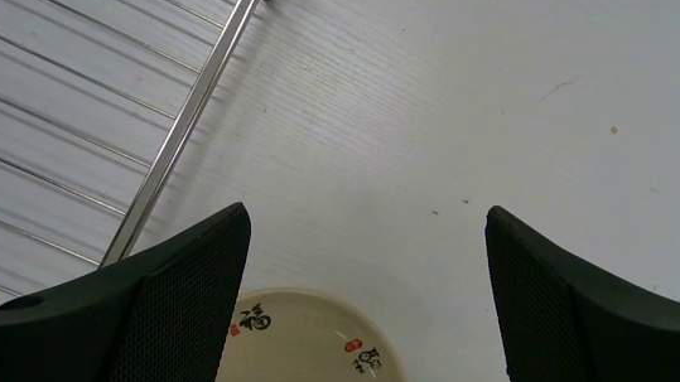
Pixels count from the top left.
Query: how far left or right do the fingers have to go to be in line with the cream plate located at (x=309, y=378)
Roughly is fine.
Result: left by 4 cm
